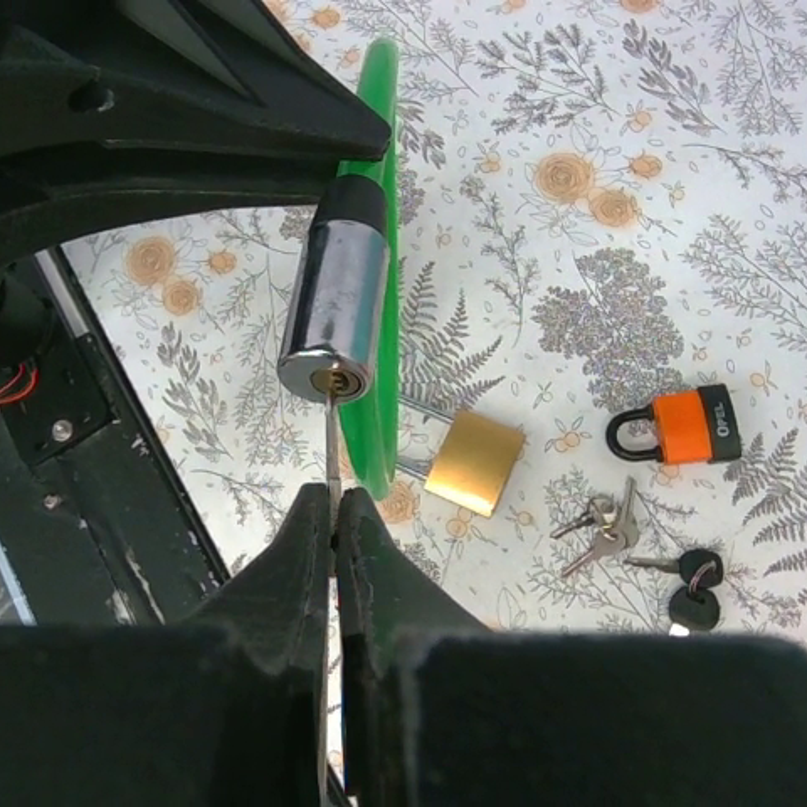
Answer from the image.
**Give me the depth of the cylinder at pixel (337, 298). Give it in cm. Leave out the unit.**
16.3

**Give me the depth of the orange lock at pixel (693, 416). Give it in cm. Leave out the unit.**
42.9

**Give me the depth of the key at pixel (693, 606). Give it in cm. Leave out the unit.**
41.1

**How much is the distance from the cylinder at pixel (337, 298) to the orange lock at pixel (693, 416), in cm? Leave out the unit.**
34.0

**gripper aperture needed for the cylinder at pixel (337, 298), in cm? Leave out the unit.**
2.1

**how wide the orange lock at pixel (693, 416) is, in cm? Leave out the unit.**
4.0

